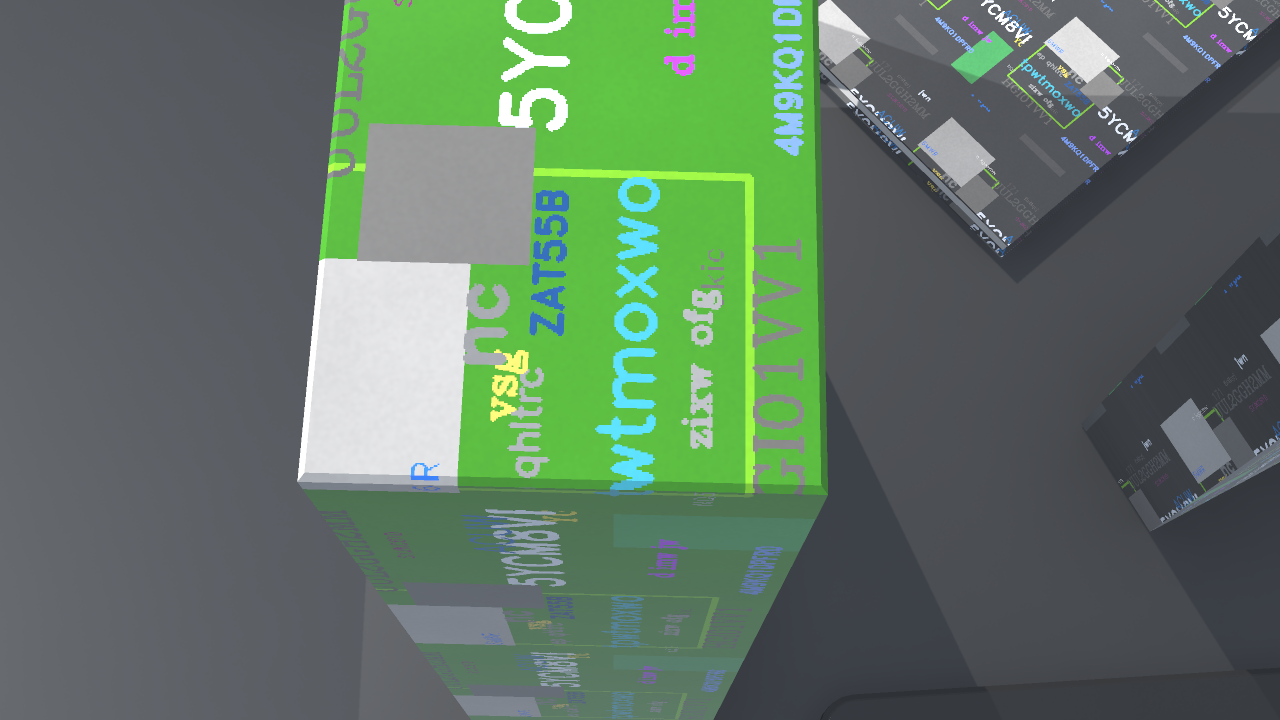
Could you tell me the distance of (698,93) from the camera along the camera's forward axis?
0.18 meters

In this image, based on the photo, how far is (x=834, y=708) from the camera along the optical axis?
43.1 cm

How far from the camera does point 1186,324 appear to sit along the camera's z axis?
38.4 cm

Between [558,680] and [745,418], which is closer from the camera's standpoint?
[745,418]

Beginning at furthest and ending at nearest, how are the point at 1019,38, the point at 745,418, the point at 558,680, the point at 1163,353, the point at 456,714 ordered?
the point at 1019,38
the point at 456,714
the point at 1163,353
the point at 558,680
the point at 745,418

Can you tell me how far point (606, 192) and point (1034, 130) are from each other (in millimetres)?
346

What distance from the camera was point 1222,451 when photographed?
0.40 metres

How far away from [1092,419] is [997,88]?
0.367 feet

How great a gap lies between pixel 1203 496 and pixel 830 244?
0.440ft

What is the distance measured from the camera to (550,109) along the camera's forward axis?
0.578ft

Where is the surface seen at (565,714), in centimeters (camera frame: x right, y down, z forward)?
(-1.7, 7.9, 34.6)

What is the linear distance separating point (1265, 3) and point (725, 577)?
0.39 m

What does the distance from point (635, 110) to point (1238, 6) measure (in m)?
0.39

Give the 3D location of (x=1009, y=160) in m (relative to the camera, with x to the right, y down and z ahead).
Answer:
(0.115, -0.062, 0.486)

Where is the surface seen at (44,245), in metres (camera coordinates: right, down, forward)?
(-0.184, -0.035, 0.482)

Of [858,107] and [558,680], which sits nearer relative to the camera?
[558,680]

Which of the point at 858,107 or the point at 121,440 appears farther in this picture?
the point at 858,107

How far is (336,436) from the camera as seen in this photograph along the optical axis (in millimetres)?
163

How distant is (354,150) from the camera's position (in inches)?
6.85

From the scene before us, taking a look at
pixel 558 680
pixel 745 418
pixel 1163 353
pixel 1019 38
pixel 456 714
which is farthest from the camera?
pixel 1019 38

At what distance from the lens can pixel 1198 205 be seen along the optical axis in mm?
493

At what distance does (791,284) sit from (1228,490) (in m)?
0.34

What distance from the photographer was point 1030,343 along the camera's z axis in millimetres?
476
